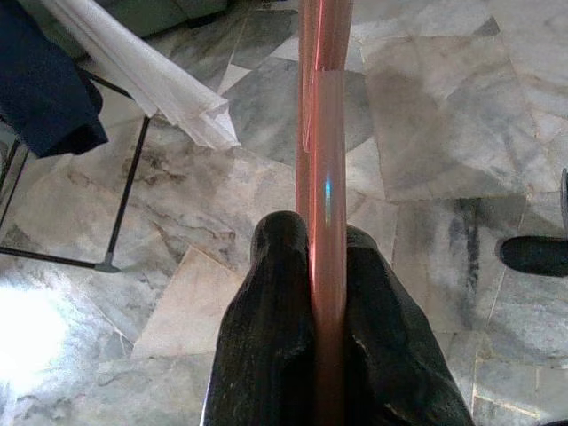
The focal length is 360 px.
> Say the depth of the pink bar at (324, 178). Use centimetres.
6.6 centimetres from the camera.
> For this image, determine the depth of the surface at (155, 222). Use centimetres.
105.7 centimetres.
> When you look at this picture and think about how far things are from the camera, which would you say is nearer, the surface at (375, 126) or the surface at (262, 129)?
The surface at (375, 126) sits closer.
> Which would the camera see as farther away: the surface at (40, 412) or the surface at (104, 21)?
That would be the surface at (40, 412).
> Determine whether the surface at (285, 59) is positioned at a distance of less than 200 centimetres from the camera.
Yes
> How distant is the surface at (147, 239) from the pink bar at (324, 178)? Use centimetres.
It comes to 107.0 centimetres.
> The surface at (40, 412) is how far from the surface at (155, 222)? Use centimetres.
About 61.7 centimetres.
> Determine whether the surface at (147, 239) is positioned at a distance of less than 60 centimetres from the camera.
No
